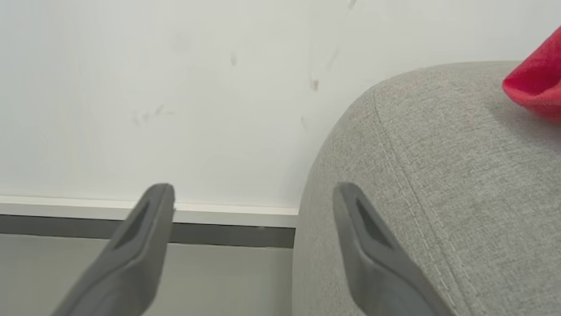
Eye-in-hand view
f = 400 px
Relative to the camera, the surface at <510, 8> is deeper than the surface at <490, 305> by 0.268 meters.
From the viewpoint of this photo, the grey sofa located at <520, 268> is 0.127 meters away.
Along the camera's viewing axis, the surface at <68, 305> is 0.069 meters out.
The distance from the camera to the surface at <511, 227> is 0.140 meters.
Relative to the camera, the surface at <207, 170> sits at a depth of 0.490 meters.
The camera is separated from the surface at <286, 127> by 0.459 meters.
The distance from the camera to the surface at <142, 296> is 0.086 meters.
